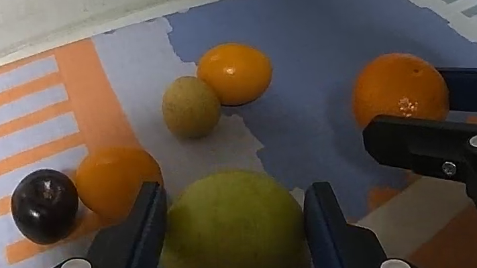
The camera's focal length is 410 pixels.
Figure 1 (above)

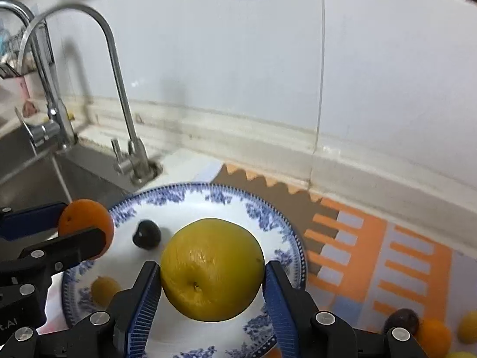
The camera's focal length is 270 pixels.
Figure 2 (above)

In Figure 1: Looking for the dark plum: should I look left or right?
Left.
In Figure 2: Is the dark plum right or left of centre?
Left.
